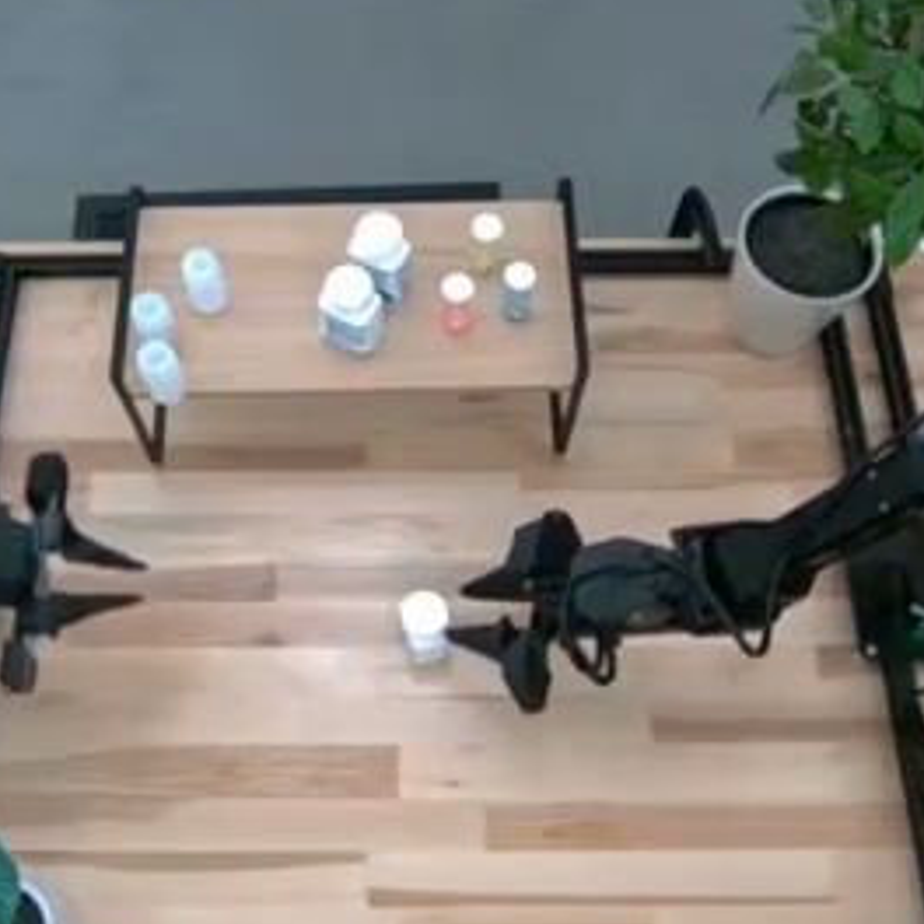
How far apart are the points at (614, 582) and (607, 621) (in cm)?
8.9
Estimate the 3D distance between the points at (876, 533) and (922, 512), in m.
0.049
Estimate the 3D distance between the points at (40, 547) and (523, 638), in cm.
38.8
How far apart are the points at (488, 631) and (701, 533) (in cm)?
19.1
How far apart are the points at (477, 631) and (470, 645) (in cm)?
2.0
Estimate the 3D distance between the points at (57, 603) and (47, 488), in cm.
9.1
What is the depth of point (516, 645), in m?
0.869
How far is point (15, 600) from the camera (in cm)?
85.8
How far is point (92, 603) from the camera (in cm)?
87.0
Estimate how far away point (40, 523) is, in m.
0.877
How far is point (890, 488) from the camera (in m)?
0.720
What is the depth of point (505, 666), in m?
0.858
